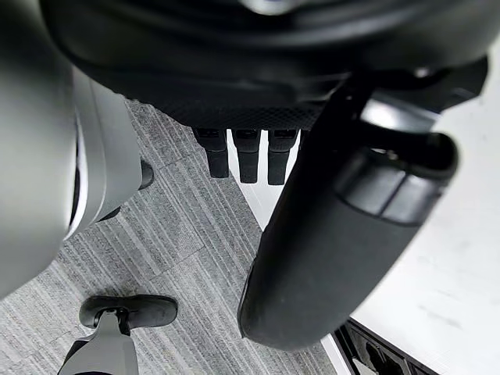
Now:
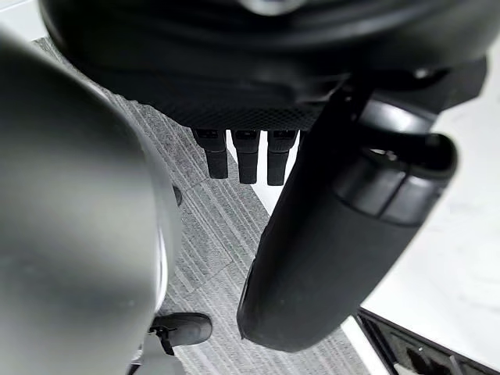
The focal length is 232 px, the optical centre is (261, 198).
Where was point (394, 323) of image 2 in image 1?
[358, 323]
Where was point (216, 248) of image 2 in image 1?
[188, 231]
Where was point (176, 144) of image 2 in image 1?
[151, 117]
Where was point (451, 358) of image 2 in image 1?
[404, 360]
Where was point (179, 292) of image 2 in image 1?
[144, 274]
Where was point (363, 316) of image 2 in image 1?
hidden
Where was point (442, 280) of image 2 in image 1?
[403, 287]
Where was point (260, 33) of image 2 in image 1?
on the gripper
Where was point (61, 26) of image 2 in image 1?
on the gripper
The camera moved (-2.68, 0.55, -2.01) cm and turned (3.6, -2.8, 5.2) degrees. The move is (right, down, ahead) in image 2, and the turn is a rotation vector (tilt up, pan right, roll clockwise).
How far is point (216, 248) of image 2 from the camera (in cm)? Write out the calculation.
In image 1: (188, 231)
Lens distortion: small
Without the rotation = (188, 231) rotated by (-3.6, 2.8, -5.2) degrees = (203, 251)
Disparity in x = 203 - 216 = -13 px
Pixels from centre = 203 - 261 = -58 px
Depth = (focal length * move right - pixels from centre * move ahead) / disparity = (232 * (-2.68) - (-58) * (-2.01)) / (-13) = (-621.76 - 116.58) / (-13) = -738.34 / (-13) = 56.8 cm
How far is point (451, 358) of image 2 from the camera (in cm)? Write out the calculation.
In image 1: (404, 360)
Lens distortion: small
Without the rotation = (404, 360) rotated by (-3.6, 2.8, -5.2) degrees = (444, 373)
Disparity in y = 373 - 358 = 15 px
Pixels from centre = 373 - 198 = 175 px
Depth = (focal length * move down - pixels from centre * move ahead) / disparity = (232 * 0.55 - 175 * (-2.01)) / 15 = (127.6 - (-351.75)) / 15 = 479.35 / 15 = 32.0 cm
